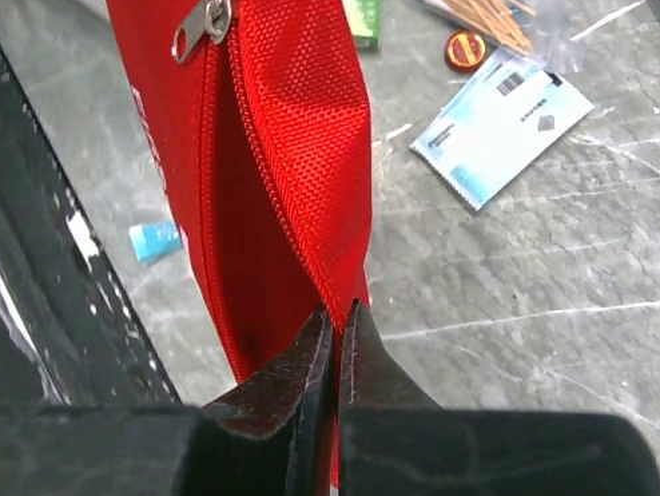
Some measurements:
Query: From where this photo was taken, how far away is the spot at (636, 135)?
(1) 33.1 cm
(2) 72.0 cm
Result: 1
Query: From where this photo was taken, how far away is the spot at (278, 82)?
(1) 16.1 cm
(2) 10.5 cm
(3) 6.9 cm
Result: 2
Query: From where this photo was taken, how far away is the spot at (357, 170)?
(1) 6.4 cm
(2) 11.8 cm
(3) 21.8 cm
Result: 2
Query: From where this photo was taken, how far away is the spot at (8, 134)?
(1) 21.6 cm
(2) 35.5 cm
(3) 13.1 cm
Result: 2
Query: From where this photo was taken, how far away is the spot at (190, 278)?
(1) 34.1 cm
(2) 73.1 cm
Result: 1
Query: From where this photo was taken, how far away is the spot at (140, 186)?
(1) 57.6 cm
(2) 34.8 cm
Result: 2
